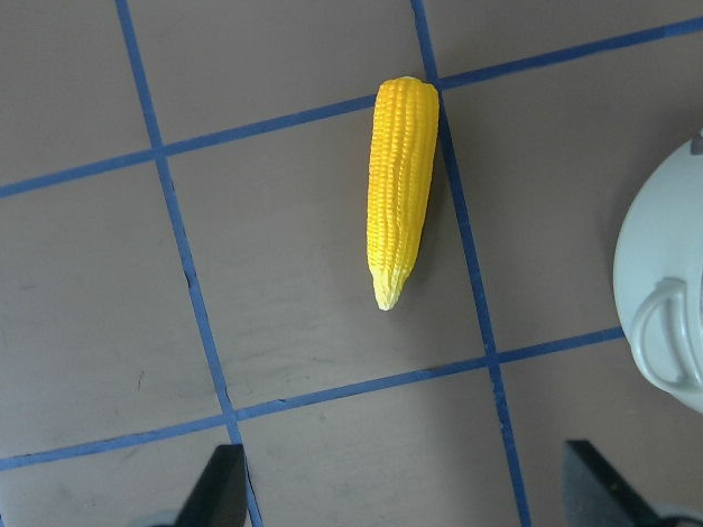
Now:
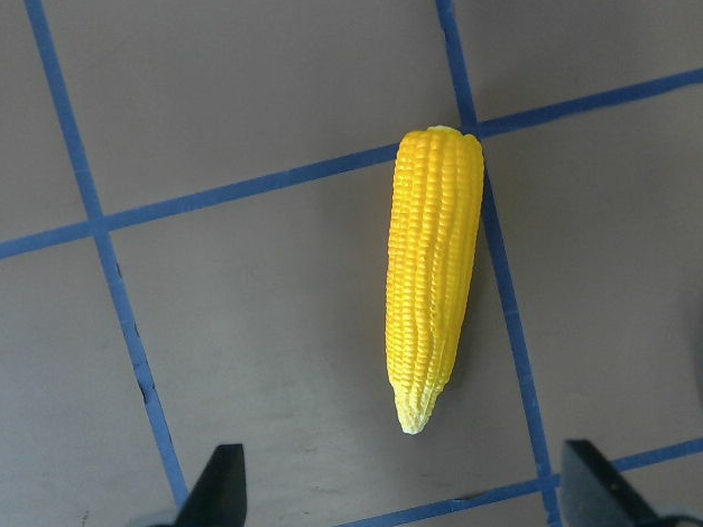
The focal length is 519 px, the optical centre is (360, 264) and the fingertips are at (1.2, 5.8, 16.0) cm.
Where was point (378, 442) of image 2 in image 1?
[362, 322]
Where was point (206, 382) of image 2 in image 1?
[234, 273]
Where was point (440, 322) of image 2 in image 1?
[404, 218]
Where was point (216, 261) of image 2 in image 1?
[244, 181]
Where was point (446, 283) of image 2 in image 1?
[409, 189]
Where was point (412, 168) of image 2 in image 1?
[385, 105]
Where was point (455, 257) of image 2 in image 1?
[415, 170]
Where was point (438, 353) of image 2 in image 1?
[403, 243]
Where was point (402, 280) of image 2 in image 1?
[377, 188]
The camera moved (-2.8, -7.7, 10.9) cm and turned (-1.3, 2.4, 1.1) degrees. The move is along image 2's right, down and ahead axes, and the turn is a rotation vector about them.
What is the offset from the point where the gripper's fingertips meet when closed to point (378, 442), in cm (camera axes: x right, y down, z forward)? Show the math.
Match in image 1: (362, 322)
Lens distortion: small
Corrected for the turn = (362, 322) rotated by (1.3, -2.4, -1.1) degrees = (341, 310)
Shift in y = 310 − 442 = -132 px
Pixels from centre = 310 − 264 = 46 px
Depth = (focal length × move down − pixels from centre × move ahead) / shift = (519 × (-7.7) − 46 × 10.9) / (-132) = (-3996.3 − 501.4) / (-132) = -4497.7 / (-132) = 34.1 cm
Right of the camera = (x − centre x) × depth / focal length = (378 − 360) × 34.1 / 519 = 1.2 cm
Down from the camera = (y − centre y) × depth / focal length = (442 − 264) × 34.1 / 519 = 11.7 cm
Offset = (right, down, depth) − fingertips = (1.2, 11.7, 34.1) − (1.2, 5.8, 16.0) = (0.0, 5.9, 18.1) cm
Between the fingers? no
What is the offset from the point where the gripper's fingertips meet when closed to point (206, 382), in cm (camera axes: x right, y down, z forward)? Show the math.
Match in image 1: (234, 273)
Lens distortion: small
Corrected for the turn = (234, 273) rotated by (1.3, -2.4, -1.1) degrees = (211, 264)
Shift in y = 264 − 382 = -118 px
Pixels from centre = 264 − 264 = 0 px
Depth = (focal length × move down − pixels from centre × move ahead) / shift = (519 × (-7.7) − 0 × 10.9) / (-118) = (-3996.3 − 0) / (-118) = -3996.3 / (-118) = 33.9 cm
Right of the camera = (x − centre x) × depth / focal length = (206 − 360) × 33.9 / 519 = -10.1 cm
Down from the camera = (y − centre y) × depth / focal length = (382 − 264) × 33.9 / 519 = 7.7 cm
Offset = (right, down, depth) − fingertips = (-10.1, 7.7, 33.9) − (1.2, 5.8, 16.0) = (-11.3, 1.9, 17.9) cm
Between the fingers? no
